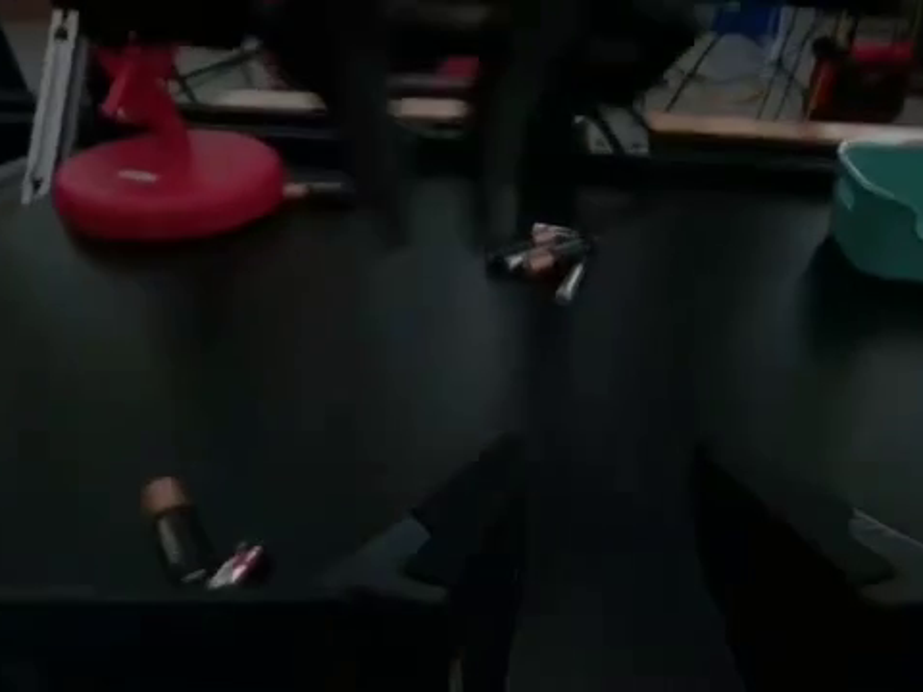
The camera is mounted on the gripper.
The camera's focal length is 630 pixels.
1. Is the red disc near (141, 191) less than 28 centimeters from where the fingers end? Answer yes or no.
no
